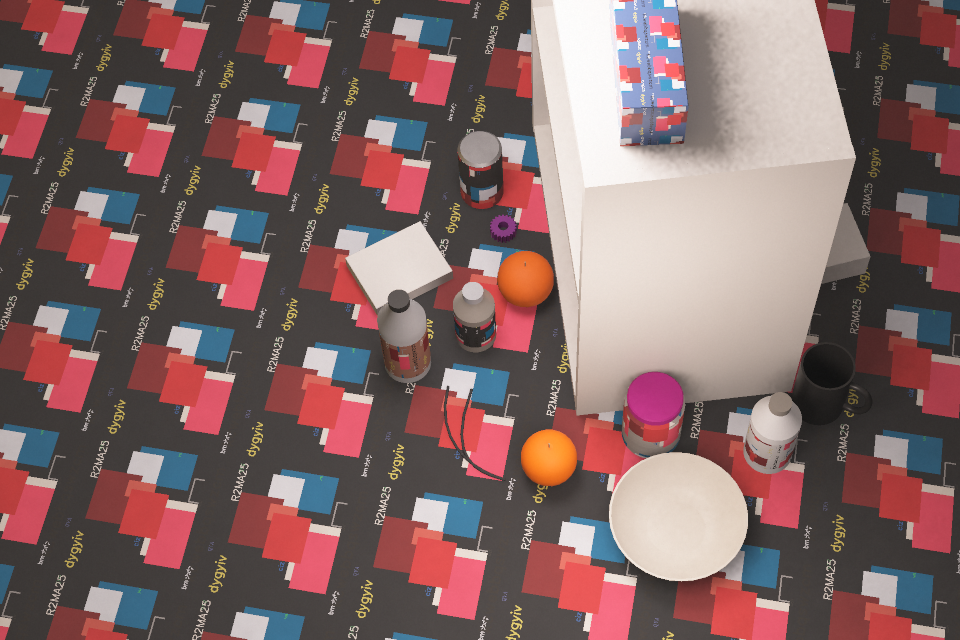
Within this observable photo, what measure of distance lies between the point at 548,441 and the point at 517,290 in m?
0.250

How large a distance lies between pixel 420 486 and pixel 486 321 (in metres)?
0.252

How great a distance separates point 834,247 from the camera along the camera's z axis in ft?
8.378

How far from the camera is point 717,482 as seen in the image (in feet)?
7.874

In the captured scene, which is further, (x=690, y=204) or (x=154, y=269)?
(x=154, y=269)

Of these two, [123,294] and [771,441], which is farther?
[123,294]

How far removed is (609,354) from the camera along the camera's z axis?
233.6 cm

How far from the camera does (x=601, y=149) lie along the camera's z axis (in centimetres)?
199.6

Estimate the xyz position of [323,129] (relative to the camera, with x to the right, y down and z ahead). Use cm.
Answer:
(-24.8, -30.2, 274.7)

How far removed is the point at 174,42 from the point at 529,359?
2.711 feet

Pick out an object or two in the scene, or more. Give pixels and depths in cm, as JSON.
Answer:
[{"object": "box", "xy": [648, 72], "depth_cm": 195.4}]

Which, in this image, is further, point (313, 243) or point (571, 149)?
point (313, 243)

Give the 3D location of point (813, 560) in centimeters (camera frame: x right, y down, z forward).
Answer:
(45.6, 32.9, 237.3)

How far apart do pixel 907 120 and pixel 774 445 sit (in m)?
0.663

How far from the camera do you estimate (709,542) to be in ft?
7.824

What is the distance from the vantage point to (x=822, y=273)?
2205 millimetres

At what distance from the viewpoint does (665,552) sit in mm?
2381

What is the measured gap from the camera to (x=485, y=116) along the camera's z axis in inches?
108.24
